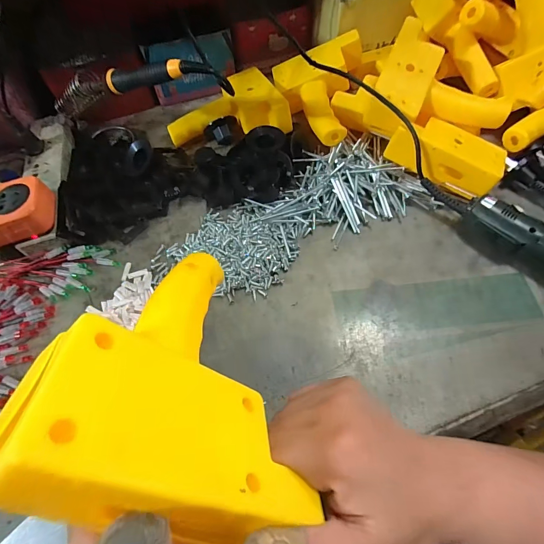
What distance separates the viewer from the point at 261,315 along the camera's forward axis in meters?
0.349

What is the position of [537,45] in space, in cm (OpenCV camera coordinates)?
(32.5, -27.7, 40.9)

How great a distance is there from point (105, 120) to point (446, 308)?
0.519 metres

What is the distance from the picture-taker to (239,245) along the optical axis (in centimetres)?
37.6

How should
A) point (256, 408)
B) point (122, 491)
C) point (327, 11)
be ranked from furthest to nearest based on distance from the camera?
1. point (327, 11)
2. point (256, 408)
3. point (122, 491)

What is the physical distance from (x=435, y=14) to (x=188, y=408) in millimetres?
551

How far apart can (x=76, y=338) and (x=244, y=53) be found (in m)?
0.522

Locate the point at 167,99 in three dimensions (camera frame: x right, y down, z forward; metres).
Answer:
(-0.162, -0.265, 0.515)

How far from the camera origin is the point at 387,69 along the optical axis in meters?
0.398

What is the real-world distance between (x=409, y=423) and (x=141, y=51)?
1.809 feet

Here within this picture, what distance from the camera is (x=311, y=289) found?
363 millimetres

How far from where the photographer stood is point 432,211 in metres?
0.406

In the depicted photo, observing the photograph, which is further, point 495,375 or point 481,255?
point 481,255

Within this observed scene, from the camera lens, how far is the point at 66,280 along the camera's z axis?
0.368 m

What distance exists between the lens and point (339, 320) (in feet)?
1.122

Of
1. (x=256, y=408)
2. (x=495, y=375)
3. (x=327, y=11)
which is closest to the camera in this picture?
(x=256, y=408)

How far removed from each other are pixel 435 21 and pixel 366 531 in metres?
0.559

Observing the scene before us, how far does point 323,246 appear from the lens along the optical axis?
387mm

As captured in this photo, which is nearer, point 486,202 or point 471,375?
point 471,375

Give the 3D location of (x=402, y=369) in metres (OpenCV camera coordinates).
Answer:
(0.124, 0.092, 0.317)

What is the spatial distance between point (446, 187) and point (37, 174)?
49.9 cm

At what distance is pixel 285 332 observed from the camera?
0.339 m

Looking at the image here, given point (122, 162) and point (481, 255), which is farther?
point (122, 162)
